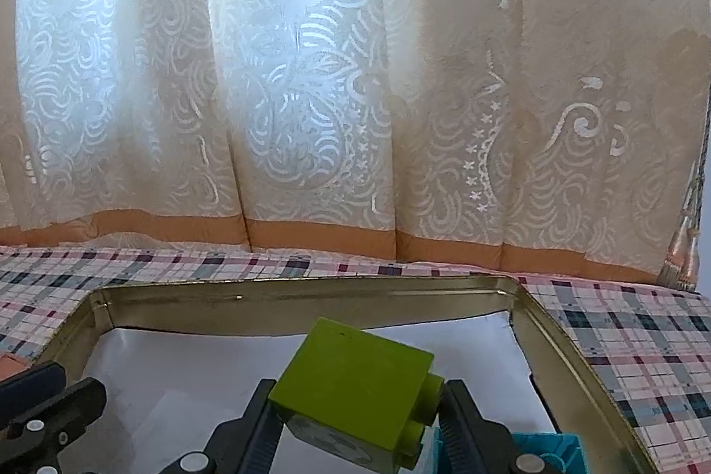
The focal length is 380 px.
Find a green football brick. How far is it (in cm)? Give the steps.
Location: (356, 393)
Endpoints: (287, 365), (430, 424)
Size in pixels = √((430 - 287)² + (424 - 365)²) = 155 px
Physical size ≈ 4.4 cm
Depth = focal length · physical size / size in pixels = 380 · 4.4 / 155 = 10.8 cm
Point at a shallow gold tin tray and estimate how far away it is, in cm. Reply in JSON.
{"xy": [235, 306], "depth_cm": 23.5}
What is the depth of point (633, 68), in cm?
22.3
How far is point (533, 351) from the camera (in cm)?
22.0
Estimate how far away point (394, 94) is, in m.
0.289
